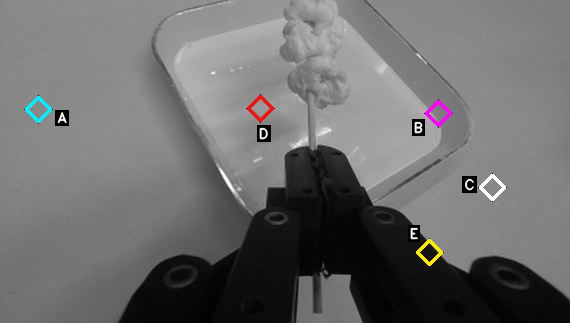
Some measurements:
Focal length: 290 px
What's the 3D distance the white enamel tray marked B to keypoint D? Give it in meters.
0.115
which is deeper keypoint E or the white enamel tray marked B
white enamel tray marked B
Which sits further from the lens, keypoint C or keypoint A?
keypoint C
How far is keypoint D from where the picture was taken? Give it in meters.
0.170
